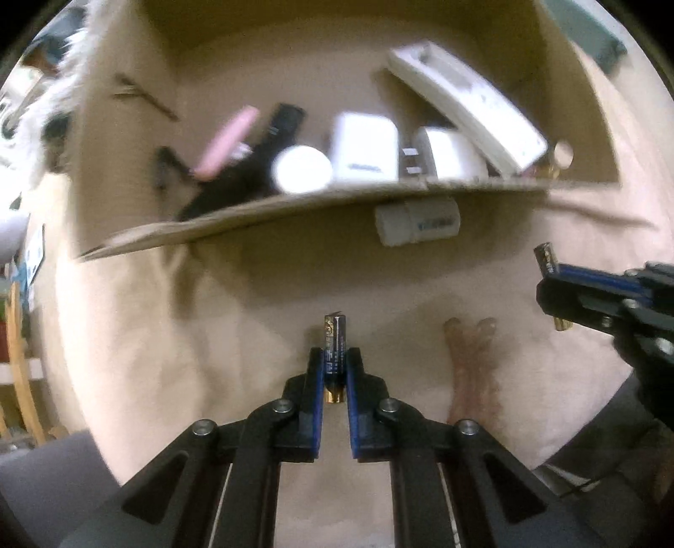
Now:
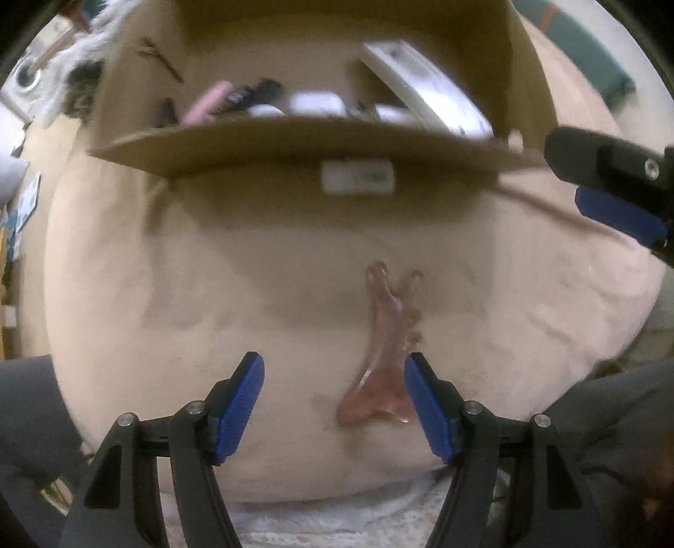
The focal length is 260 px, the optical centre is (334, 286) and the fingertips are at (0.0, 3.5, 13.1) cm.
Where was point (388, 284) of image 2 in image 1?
[464, 339]
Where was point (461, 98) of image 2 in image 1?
[510, 109]
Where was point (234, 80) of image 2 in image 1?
[246, 112]
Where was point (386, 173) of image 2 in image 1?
[453, 217]
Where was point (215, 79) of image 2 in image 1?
[219, 109]
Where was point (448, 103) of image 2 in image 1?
[502, 120]
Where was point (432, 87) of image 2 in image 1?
[480, 100]
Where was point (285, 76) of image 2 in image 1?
[305, 98]
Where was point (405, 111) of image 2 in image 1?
[455, 131]
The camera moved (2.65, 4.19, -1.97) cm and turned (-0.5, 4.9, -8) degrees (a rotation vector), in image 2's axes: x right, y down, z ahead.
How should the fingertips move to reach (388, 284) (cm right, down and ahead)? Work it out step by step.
In image 1: (464, 339)
Lens distortion: too large to triangulate
Estimated depth: about 16.8 cm
Right of the camera = (x - centre x) * depth / focal length = (388 - 334) * 16.8 / 260 = 3.5 cm
Down from the camera = (y - centre y) * depth / focal length = (284 - 286) * 16.8 / 260 = -0.1 cm
Offset = (right, down, depth) - fingertips = (3.5, -0.1, 16.8) - (0.0, 3.5, 13.1) = (3.5, -3.6, 3.7) cm
Would closing now pinch that exact spot? no
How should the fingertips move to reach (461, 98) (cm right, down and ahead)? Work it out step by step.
In image 1: (510, 109)
Lens distortion: too large to triangulate
Estimated depth: about 14.6 cm
Right of the camera: about 10.0 cm
Down from the camera: about -14.7 cm
Offset = (right, down, depth) - fingertips = (10.0, -14.7, 14.6) - (0.0, 3.5, 13.1) = (10.0, -18.2, 1.5) cm
Would closing now pinch that exact spot? no
